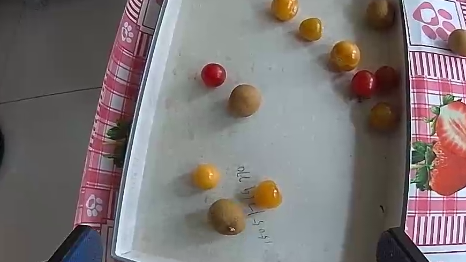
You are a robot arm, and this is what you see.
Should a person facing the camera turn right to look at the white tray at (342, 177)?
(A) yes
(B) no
(B) no
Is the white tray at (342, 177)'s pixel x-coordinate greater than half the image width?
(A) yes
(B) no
(A) yes
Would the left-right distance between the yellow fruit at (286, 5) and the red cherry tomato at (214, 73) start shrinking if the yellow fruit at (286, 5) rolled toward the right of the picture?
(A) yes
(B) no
(B) no
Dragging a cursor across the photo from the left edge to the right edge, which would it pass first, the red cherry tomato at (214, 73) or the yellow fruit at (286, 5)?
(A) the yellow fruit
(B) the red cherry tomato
(B) the red cherry tomato
